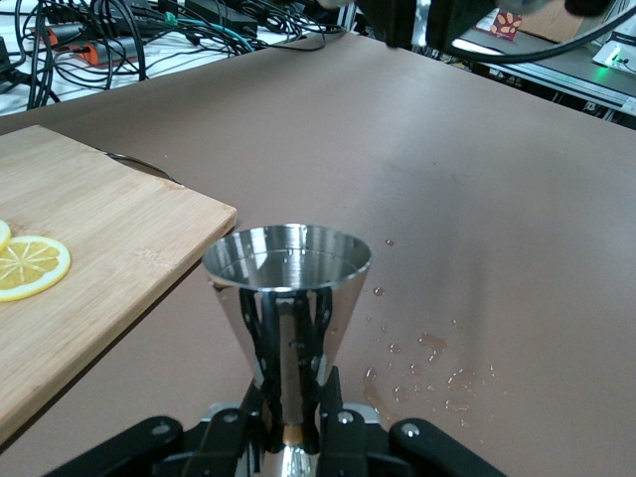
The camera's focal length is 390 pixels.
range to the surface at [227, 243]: 11 centimeters
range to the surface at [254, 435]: 12 centimeters
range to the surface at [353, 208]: 44 centimeters
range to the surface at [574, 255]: 47 centimeters
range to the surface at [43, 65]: 50 centimeters
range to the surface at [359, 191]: 47 centimeters
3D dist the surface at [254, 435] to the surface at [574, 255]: 48 centimeters
